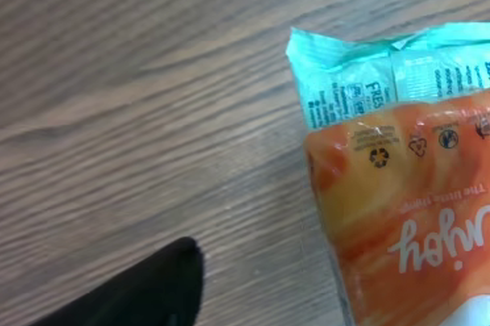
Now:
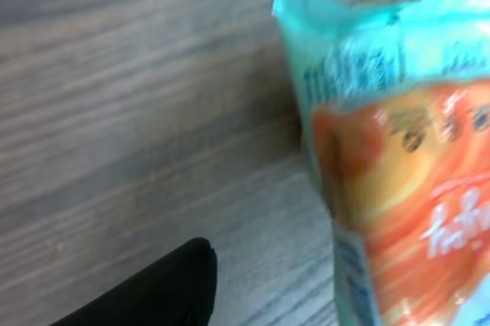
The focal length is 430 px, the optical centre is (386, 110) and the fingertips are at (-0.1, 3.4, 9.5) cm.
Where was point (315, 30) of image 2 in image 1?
[319, 65]
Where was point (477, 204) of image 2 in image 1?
[454, 223]
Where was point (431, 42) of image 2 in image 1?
[426, 69]
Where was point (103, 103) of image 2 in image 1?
[192, 141]
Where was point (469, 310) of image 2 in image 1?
out of view
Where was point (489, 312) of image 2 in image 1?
out of view
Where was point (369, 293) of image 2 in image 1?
[347, 304]
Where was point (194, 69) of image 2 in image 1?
[262, 111]
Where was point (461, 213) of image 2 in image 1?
[436, 231]
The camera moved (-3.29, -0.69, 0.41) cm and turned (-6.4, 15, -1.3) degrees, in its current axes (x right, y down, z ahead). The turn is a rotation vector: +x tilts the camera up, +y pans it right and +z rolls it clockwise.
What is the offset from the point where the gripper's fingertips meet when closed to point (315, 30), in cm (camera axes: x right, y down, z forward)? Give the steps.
Match in image 1: (319, 65)
Lens distortion: small
With the camera's turn undone = (319, 65) rotated by (6.4, -15, 1.3) degrees = (195, 7)
Disparity in x = 195 - 315 = -120 px
Pixels from centre = 195 - 386 = -191 px
Depth = (focal length * move right - pixels from centre * move ahead) / disparity = (430 * (-3.29) - (-191) * 0.41) / (-120) = (-1414.7 - (-78.31)) / (-120) = -1336.39 / (-120) = 11.1 cm
Right of the camera = (x - centre x) * depth / focal length = (315 - 386) * 11.1 / 430 = -1.8 cm
Down from the camera = (y - centre y) * depth / focal length = (30 - 110) * 11.1 / 430 = -2.1 cm
From the fingertips = (right, down, depth) - fingertips = (-1.8, -2.1, 11.1) - (-0.1, 3.4, 9.5) = (-1.7, -5.5, 1.6) cm
Between the fingers? no
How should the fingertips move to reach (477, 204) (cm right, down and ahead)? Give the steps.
Match in image 1: (454, 223)
Lens distortion: small
With the camera's turn undone = (454, 223) rotated by (6.4, -15, 1.3) degrees = (338, 172)
Disparity in x = 338 - 477 = -139 px
Pixels from centre = 338 - 386 = -48 px
Depth = (focal length * move right - pixels from centre * move ahead) / disparity = (430 * (-3.29) - (-48) * 0.41) / (-139) = (-1414.7 - (-19.68)) / (-139) = -1395.02 / (-139) = 10.0 cm
Right of the camera = (x - centre x) * depth / focal length = (477 - 386) * 10.0 / 430 = 2.1 cm
Down from the camera = (y - centre y) * depth / focal length = (204 - 110) * 10.0 / 430 = 2.2 cm
From the fingertips = (right, down, depth) - fingertips = (2.1, 2.2, 10.0) - (-0.1, 3.4, 9.5) = (2.2, -1.2, 0.5) cm
Between the fingers? maybe
